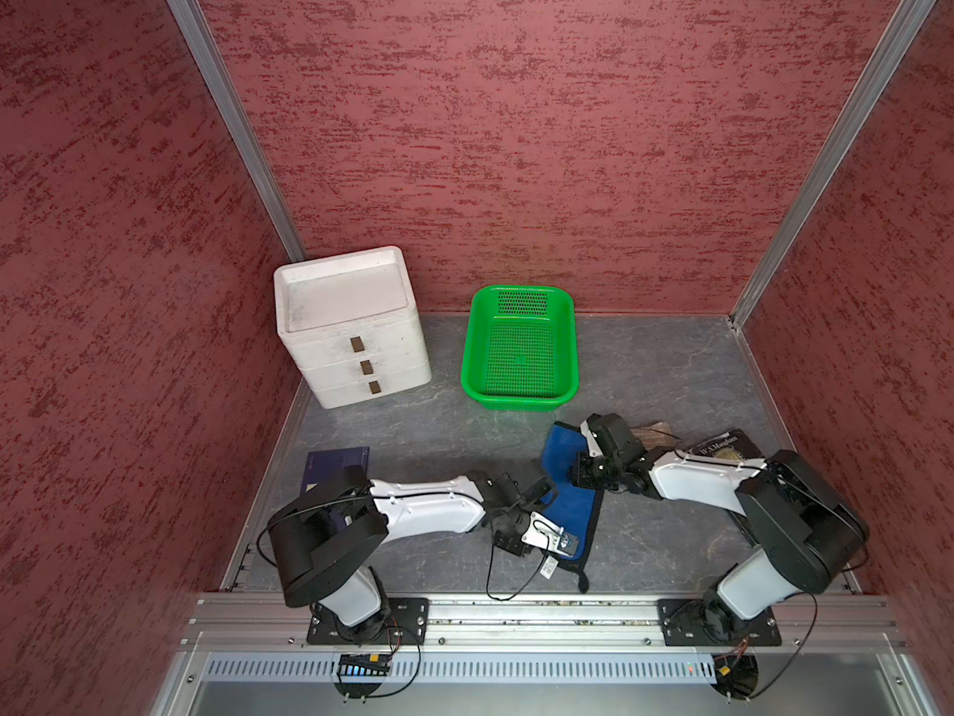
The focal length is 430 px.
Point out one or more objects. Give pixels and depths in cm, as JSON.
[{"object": "aluminium rail frame", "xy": [838, 655], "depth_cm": 77.0}, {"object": "green plastic basket", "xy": [520, 344], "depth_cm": 115.2}, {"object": "white three-drawer cabinet", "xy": [350, 321], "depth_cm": 88.0}]
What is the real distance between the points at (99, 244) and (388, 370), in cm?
52.3
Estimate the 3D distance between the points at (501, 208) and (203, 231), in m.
0.587
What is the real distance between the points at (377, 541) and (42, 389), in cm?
45.2
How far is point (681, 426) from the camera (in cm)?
101.5
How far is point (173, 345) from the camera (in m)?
0.713
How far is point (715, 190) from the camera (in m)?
0.976
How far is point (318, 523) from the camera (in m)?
0.478
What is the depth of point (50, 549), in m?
0.526
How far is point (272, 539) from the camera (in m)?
0.468
